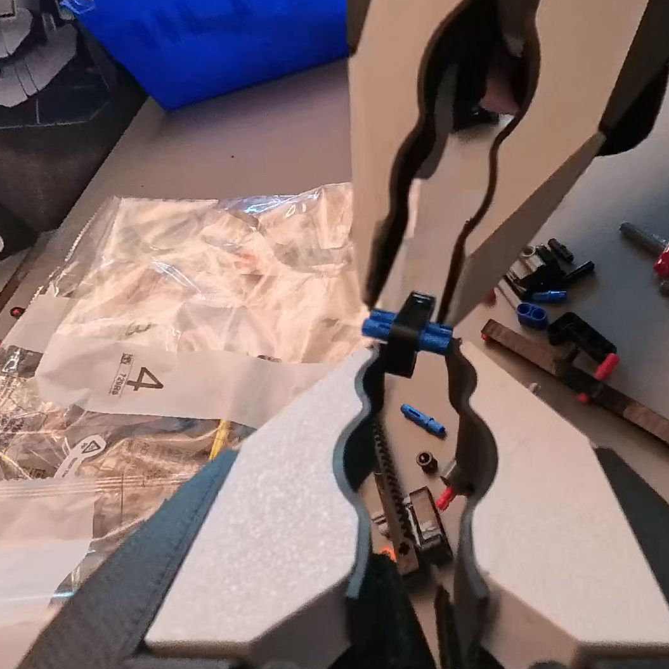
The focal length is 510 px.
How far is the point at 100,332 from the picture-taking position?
12.06 inches

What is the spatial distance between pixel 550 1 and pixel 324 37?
1.233 ft

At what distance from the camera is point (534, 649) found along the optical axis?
5.7cm

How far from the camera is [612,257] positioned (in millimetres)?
233

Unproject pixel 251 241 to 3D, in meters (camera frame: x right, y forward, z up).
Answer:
(-0.044, 0.327, 0.052)

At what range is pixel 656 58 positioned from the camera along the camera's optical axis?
0.390 ft

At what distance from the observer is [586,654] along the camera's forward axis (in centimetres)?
5.3

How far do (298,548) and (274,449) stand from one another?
0.081ft

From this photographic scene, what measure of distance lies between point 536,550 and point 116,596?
0.06 m

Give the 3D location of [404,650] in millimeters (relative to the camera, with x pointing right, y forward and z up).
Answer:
(26, 165, -112)

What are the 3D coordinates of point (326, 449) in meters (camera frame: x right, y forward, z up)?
(0.000, 0.093, -0.022)

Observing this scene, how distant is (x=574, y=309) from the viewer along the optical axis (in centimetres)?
22.5

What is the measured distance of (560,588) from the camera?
6.1cm

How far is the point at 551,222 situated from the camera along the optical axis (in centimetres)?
26.4

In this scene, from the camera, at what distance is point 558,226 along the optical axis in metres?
0.26
